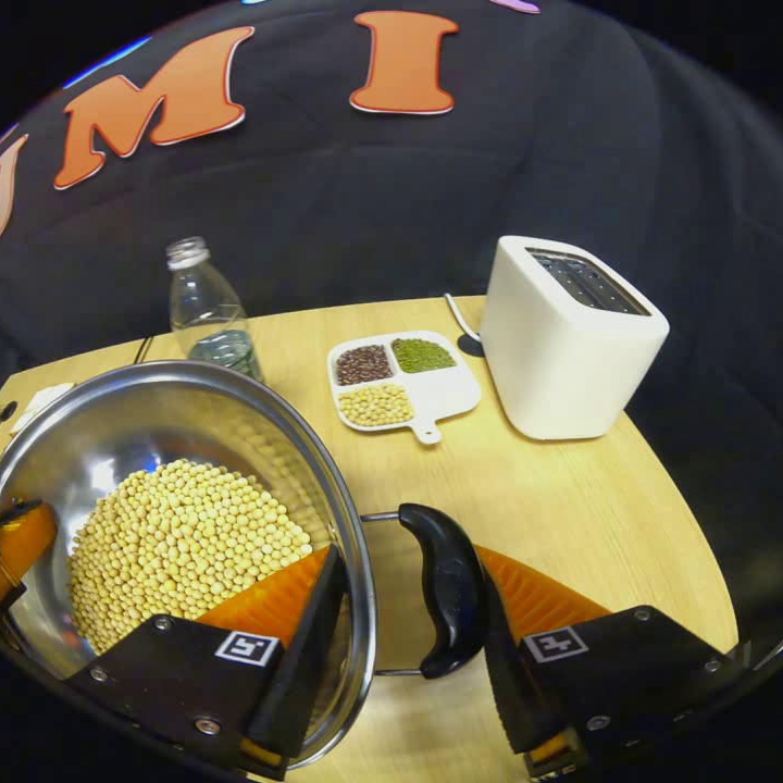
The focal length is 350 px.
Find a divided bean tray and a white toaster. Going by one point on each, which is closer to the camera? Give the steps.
Divided bean tray: at (444, 389), depth: about 32.3 cm
White toaster: at (574, 330), depth: about 20.3 cm
Compare the depths: 20.3 < 32.3
Answer: white toaster
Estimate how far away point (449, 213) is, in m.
0.453
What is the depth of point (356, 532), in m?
0.113
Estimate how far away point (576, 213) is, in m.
0.459
